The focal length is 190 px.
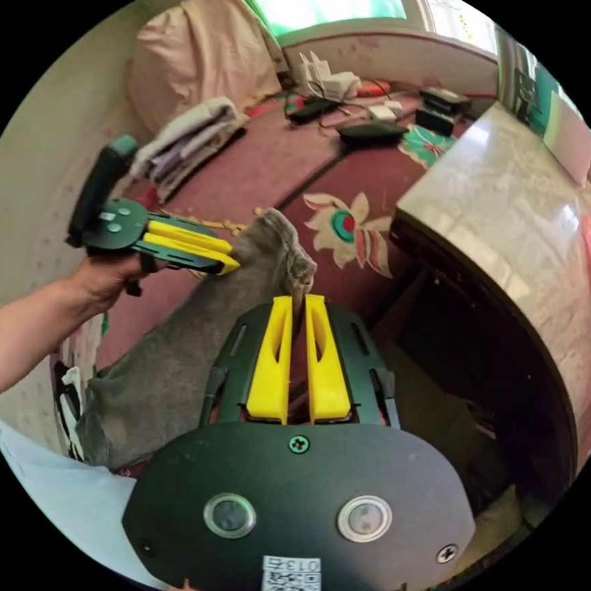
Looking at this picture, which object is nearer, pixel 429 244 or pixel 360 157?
pixel 429 244

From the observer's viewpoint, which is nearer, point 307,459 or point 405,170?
point 307,459

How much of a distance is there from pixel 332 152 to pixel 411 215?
1.063 ft

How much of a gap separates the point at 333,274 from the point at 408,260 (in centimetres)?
11.4

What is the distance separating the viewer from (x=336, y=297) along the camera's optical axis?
0.860 feet

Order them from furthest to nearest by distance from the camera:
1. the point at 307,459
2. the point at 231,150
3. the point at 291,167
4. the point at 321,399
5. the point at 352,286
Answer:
the point at 231,150 > the point at 291,167 > the point at 352,286 > the point at 321,399 > the point at 307,459

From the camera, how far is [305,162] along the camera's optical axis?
0.35m

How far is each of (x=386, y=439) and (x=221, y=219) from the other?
0.45m

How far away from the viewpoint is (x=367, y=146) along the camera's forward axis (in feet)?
1.04

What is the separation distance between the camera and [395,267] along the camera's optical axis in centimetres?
24.8

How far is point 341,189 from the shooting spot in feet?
1.00

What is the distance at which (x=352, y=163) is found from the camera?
0.32 meters

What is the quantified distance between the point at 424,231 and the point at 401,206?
0.03m

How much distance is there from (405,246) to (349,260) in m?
0.11

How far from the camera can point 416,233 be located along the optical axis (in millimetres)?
135

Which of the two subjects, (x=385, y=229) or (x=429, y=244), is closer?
(x=429, y=244)

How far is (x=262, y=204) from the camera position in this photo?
355 millimetres

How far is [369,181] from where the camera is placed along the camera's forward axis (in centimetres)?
29.3

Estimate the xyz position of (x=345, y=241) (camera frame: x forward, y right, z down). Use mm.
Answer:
(279, 76, -83)

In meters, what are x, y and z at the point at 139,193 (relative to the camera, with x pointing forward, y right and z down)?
(0.828, -0.953, -0.626)

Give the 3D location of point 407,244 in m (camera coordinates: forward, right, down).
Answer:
(0.155, 0.104, -0.047)

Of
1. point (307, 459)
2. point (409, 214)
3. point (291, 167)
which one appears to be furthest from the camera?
point (291, 167)

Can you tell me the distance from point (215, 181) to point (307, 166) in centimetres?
27.6
